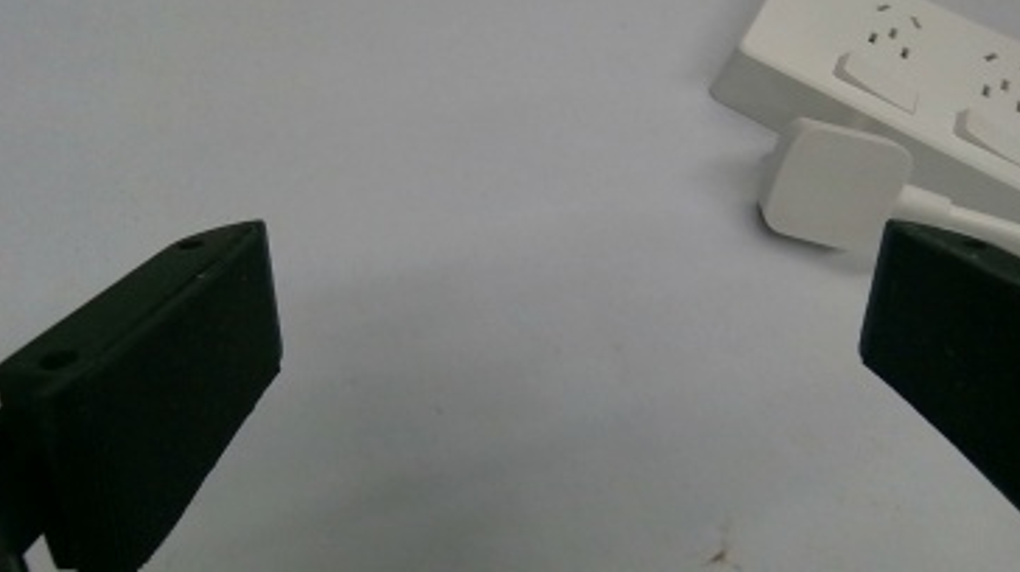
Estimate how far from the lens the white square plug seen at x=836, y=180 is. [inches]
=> ~7.2 in
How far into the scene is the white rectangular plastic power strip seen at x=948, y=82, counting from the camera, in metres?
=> ~0.220 m
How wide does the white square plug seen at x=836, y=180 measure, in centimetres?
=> ~3.8 cm
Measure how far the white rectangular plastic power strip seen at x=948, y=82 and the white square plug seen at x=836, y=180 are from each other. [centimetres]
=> ~8.2 cm
